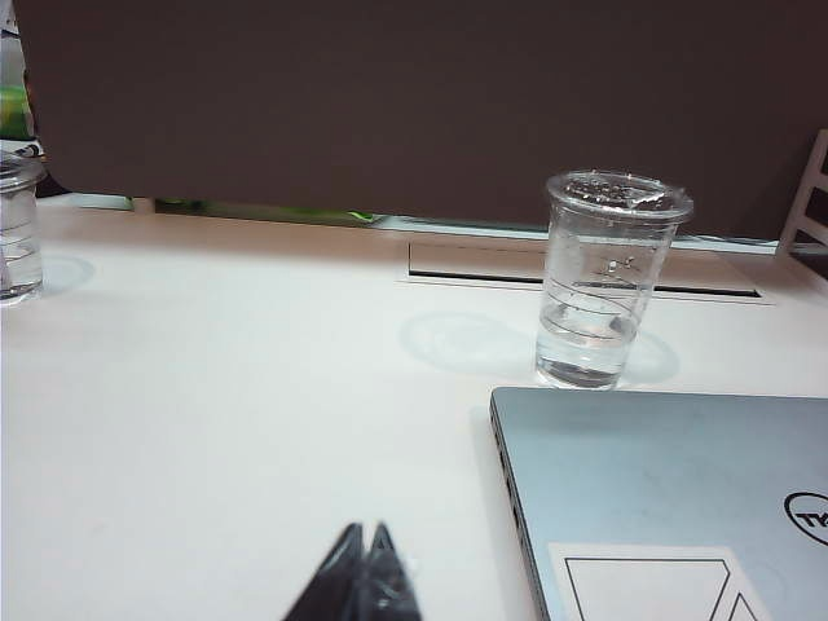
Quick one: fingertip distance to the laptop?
26.1 cm
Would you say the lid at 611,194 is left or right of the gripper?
right
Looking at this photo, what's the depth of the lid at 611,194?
37.9 cm
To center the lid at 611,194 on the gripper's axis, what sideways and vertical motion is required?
12.6 cm right and 3.8 cm down
